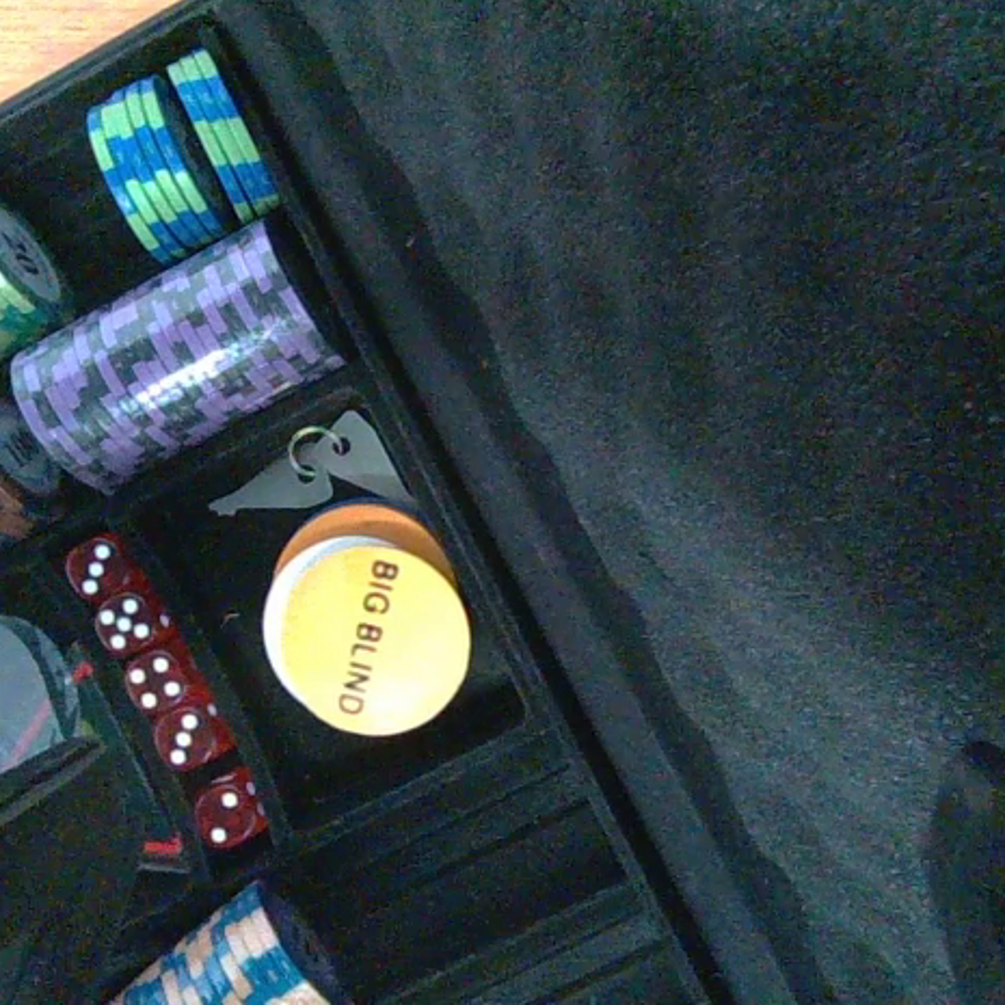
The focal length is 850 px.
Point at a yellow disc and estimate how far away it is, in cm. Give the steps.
Position in the image: (377, 632)
Endpoints: (365, 734), (388, 548)
Apparent size = √((388 - 365)² + (734 - 548)²) = 187 px
Real size ≈ 4.7 cm
Depth = focal length × real size / apparent size = 850 × 4.7 / 187 = 21.4 cm
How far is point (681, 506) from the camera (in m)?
0.16
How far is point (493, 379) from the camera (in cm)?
19.2
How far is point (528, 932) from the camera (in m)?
0.21
